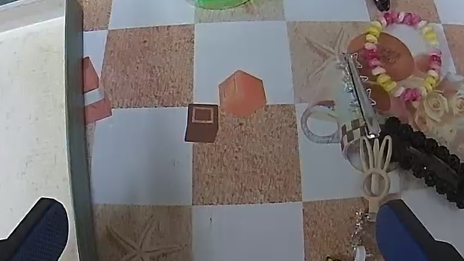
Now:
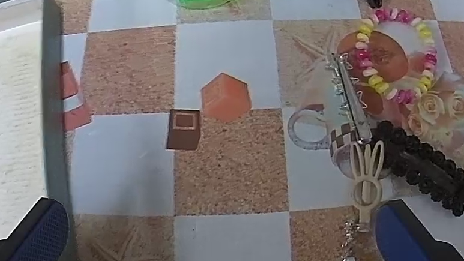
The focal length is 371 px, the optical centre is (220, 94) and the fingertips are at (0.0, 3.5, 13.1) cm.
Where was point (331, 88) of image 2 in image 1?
[342, 86]
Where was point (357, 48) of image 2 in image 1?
[366, 48]
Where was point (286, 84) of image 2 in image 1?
[299, 81]
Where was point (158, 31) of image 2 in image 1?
[177, 29]
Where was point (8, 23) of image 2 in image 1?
[28, 19]
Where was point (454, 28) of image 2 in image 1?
[457, 31]
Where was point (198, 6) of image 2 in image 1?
[215, 6]
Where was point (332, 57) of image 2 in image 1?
[342, 57]
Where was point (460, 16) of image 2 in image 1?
out of view
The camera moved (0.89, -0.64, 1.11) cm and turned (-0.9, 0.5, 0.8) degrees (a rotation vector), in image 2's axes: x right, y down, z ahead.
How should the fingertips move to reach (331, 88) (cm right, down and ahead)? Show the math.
Match in image 1: (342, 86)
Lens distortion: small
With the camera's turn undone = (342, 86) rotated by (0.9, -0.5, -0.8) degrees = (338, 79)
Disparity in y = 79 - 88 = -9 px, too small to triangulate
Estimated depth: about 23.1 cm
Right of the camera: about 7.2 cm
Down from the camera: about -0.4 cm
From the fingertips = (right, down, depth) - fingertips = (7.2, -0.4, 23.1) - (0.0, 3.5, 13.1) = (7.2, -3.9, 10.0) cm
Between the fingers? no
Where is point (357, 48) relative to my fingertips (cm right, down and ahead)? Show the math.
Match in image 1: (366, 48)
Lens distortion: too large to triangulate
Estimated depth: about 23.6 cm
Right of the camera: about 9.2 cm
Down from the camera: about -3.1 cm
From the fingertips = (right, down, depth) - fingertips = (9.2, -3.1, 23.6) - (0.0, 3.5, 13.1) = (9.2, -6.6, 10.5) cm
Between the fingers? no
